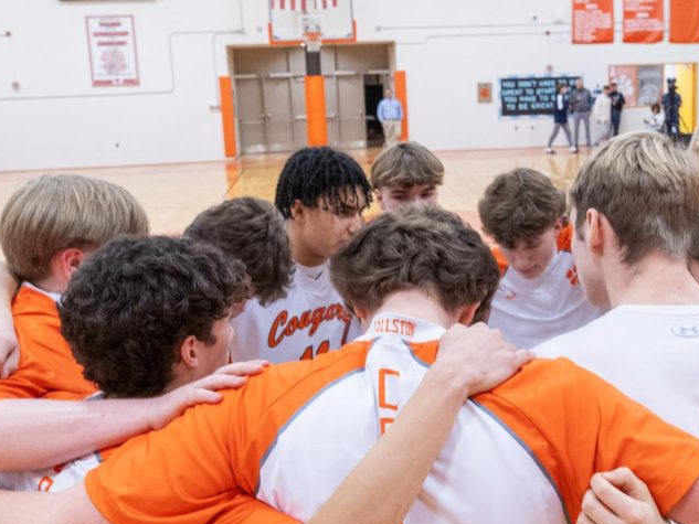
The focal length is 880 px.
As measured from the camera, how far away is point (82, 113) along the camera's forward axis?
22.1m

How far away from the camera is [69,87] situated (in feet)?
72.2

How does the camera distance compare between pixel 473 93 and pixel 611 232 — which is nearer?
pixel 611 232

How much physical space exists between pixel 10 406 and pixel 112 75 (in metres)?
21.6

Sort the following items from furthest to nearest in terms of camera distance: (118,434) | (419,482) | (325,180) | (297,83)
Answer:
(297,83), (325,180), (118,434), (419,482)

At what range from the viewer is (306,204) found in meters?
2.76

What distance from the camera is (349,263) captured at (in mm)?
1466

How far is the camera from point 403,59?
868 inches

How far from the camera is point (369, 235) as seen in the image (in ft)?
4.87

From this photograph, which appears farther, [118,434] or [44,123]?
[44,123]

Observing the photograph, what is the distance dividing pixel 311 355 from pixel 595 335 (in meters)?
1.39

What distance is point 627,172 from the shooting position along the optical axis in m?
1.46

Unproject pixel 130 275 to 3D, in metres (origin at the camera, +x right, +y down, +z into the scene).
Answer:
(-0.33, 0.02, 1.40)

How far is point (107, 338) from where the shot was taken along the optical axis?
1392 millimetres

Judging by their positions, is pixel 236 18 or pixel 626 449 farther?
pixel 236 18

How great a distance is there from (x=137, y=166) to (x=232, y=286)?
2158 cm

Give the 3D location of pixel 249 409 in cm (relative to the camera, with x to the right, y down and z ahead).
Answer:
(-14, 21, 127)

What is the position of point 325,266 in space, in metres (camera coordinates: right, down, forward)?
(-0.07, 0.01, 2.80)

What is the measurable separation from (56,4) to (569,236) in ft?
67.9

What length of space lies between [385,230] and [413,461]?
453 millimetres

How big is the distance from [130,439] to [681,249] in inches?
36.7

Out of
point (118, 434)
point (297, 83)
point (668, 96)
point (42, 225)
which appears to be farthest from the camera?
point (297, 83)

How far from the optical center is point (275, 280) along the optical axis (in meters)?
2.41
